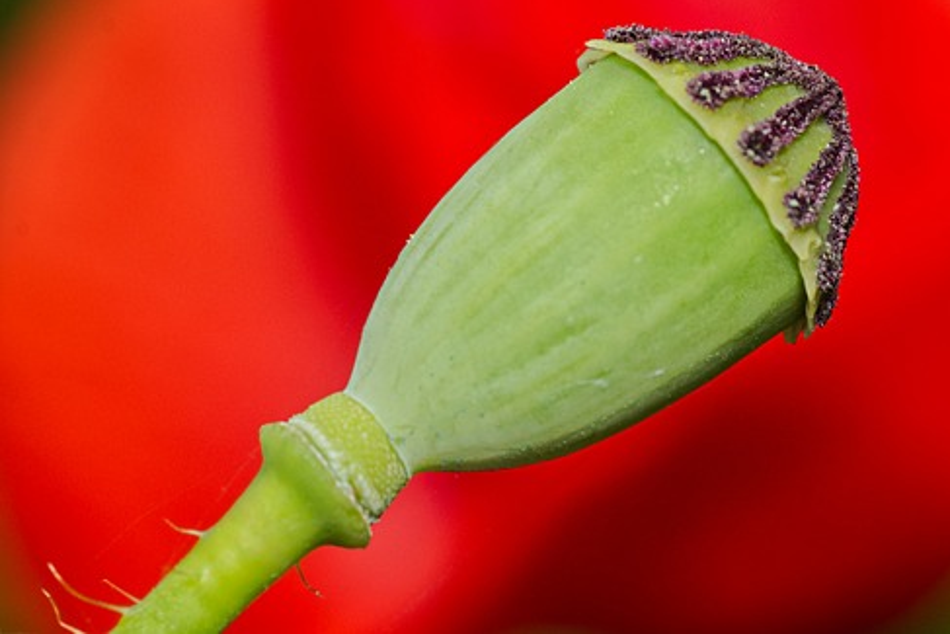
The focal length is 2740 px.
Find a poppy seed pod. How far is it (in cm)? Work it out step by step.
Pixel: (613, 250)
Endpoints: (383, 422), (835, 86)
Span in pixels = √((835 - 383)² + (422 - 86)²) = 563 px
Actual span ≈ 1.8 cm
Distance from the camera = focal length × actual span / span in pixels = 2740 × 1.8 / 563 = 8.8 cm
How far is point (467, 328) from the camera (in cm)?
8.6
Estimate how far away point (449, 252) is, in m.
0.09
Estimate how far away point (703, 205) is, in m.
0.09
